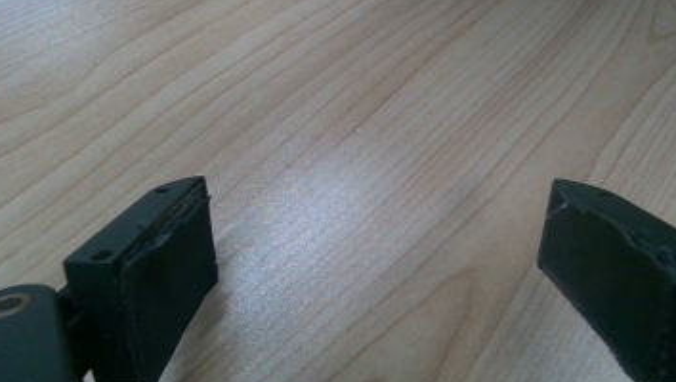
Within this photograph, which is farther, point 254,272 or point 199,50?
point 199,50

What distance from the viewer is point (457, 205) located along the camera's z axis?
12.4 centimetres

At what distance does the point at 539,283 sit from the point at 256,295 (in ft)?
0.26

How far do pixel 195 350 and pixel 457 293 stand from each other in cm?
6.8

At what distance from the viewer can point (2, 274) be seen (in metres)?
0.10

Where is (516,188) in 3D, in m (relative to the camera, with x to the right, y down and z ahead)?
(0.056, -0.001, 0.129)

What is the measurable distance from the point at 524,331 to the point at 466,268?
2.2 cm

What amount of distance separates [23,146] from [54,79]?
0.03 meters

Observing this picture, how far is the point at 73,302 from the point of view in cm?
6.4

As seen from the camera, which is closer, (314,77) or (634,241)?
(634,241)

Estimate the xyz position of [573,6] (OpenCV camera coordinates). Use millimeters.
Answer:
(102, -79, 177)

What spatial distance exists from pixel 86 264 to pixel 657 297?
86 millimetres

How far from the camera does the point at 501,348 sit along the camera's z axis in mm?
105

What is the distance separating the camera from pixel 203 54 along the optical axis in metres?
0.14

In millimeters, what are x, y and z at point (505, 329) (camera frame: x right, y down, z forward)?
(45, 37, 107)

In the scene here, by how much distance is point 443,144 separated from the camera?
0.13 metres

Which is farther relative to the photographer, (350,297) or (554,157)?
(554,157)

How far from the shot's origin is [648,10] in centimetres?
18.2

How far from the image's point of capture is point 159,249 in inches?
2.86

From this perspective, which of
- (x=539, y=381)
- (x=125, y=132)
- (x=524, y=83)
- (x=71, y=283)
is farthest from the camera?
(x=524, y=83)

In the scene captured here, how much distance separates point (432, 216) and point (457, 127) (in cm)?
3.6

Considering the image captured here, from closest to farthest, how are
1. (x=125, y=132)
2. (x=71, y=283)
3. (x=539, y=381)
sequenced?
(x=71, y=283) → (x=539, y=381) → (x=125, y=132)

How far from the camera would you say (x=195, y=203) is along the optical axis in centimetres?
8.6
